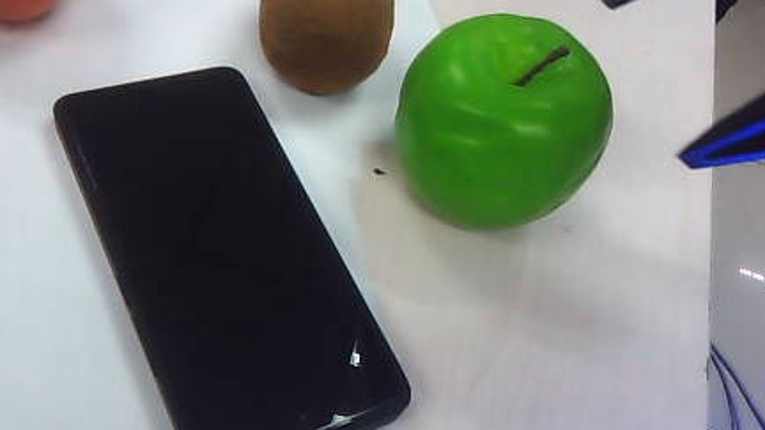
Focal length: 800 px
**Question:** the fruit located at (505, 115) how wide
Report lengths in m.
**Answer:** 0.077 meters

